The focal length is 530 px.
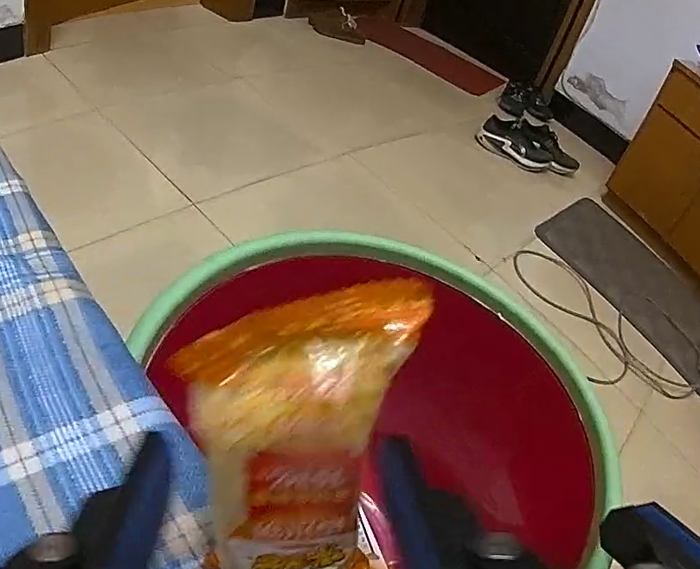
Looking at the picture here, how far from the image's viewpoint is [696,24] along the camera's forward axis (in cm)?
161.3

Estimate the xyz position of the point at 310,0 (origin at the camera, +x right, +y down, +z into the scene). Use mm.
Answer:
(-147, -1304, 2192)

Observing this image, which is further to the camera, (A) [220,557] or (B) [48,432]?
(B) [48,432]

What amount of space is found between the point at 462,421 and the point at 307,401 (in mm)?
263

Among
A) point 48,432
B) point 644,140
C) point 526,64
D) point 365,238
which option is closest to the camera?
point 48,432

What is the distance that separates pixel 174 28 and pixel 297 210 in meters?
1.163

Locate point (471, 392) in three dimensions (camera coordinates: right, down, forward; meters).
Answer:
(0.079, 0.068, 0.331)

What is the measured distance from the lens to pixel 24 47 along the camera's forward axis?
139.3 cm

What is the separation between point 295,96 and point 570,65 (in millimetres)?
1333

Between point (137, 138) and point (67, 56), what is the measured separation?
59.6 centimetres

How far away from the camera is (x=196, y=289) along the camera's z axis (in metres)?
0.255

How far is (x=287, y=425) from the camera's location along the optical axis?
10.0cm

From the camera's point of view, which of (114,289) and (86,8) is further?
(86,8)

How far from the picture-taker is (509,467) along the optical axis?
0.980 ft

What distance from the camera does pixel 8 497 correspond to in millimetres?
138

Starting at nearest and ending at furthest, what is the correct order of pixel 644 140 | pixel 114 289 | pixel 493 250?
pixel 114 289, pixel 493 250, pixel 644 140

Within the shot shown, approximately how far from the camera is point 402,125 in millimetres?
1672

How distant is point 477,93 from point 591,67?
1.829 ft

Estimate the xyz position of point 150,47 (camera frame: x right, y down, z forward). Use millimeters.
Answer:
(-673, -843, 1636)

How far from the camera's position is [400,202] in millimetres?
1343

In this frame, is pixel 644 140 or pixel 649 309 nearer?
pixel 649 309

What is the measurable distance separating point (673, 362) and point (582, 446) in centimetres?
125.2

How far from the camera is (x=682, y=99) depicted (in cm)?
137.3
